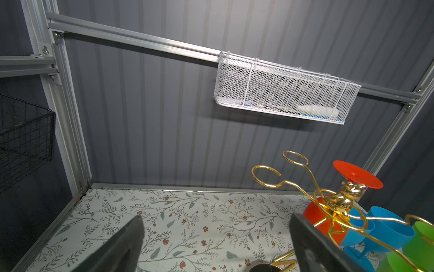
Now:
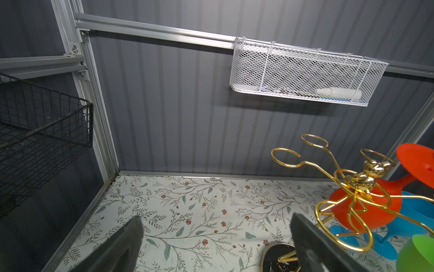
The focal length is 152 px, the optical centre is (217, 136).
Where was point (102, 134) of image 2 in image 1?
[73, 142]
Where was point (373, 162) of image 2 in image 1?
[350, 184]
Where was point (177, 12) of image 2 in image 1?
[162, 21]
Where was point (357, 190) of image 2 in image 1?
[335, 212]
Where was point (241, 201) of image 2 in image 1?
[224, 216]
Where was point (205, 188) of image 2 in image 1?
[186, 203]
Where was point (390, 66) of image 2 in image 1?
[362, 88]
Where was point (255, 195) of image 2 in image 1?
[239, 210]
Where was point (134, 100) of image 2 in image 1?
[112, 108]
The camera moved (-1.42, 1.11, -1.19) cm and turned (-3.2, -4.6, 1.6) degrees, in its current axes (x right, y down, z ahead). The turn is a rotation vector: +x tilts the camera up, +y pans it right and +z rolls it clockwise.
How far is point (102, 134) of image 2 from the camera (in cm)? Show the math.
Same point in image 1: (73, 142)
Lens distortion: small
Without the rotation = (73, 142) rotated by (3.2, 4.6, -1.6) degrees = (95, 137)
Parallax in x = 95 - 102 = -7 px, too small to triangulate
Estimated depth ≈ 53.0 cm
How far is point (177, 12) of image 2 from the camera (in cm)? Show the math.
Same point in image 1: (162, 21)
Lens distortion: small, but non-square pixels can throw off triangulation
Estimated depth ≈ 41.2 cm
